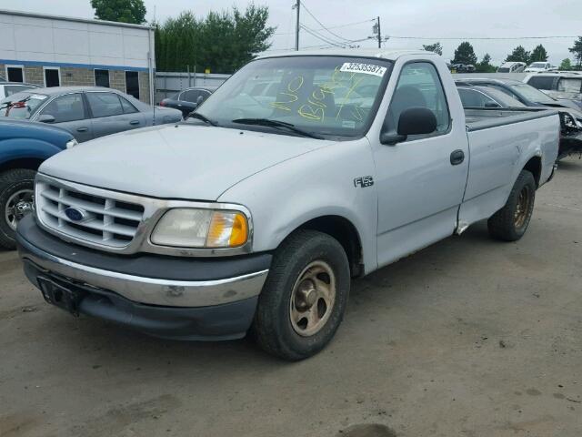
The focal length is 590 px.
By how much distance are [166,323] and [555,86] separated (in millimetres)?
18897

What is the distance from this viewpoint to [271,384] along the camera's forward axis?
3363 millimetres

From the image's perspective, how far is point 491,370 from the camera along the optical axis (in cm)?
356

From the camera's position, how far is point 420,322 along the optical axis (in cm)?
426

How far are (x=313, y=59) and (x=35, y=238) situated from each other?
2357mm

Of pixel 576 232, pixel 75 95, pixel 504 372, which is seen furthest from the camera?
pixel 75 95

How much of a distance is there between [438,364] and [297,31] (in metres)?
48.4

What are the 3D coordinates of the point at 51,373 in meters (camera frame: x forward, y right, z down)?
(3.44, -1.39, 0.90)

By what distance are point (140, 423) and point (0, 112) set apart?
25.0 ft

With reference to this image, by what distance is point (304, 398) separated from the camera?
3.22 meters

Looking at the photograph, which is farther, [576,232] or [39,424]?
[576,232]

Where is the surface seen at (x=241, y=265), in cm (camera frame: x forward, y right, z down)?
(302, -25, 24)

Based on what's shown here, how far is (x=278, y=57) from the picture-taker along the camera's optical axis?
4.78m

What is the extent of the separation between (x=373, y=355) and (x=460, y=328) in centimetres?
82

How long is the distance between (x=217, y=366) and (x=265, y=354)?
12.1 inches

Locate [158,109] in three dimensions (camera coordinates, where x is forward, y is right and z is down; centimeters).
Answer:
(1104, -246, -202)

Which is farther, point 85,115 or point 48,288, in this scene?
point 85,115

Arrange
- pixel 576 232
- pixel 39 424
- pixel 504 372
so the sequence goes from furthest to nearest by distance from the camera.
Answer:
1. pixel 576 232
2. pixel 504 372
3. pixel 39 424

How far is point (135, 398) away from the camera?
3.20 m

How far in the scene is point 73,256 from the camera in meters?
3.21

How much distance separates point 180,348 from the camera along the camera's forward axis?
3785 millimetres

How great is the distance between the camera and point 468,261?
5754mm

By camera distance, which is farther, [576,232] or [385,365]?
[576,232]
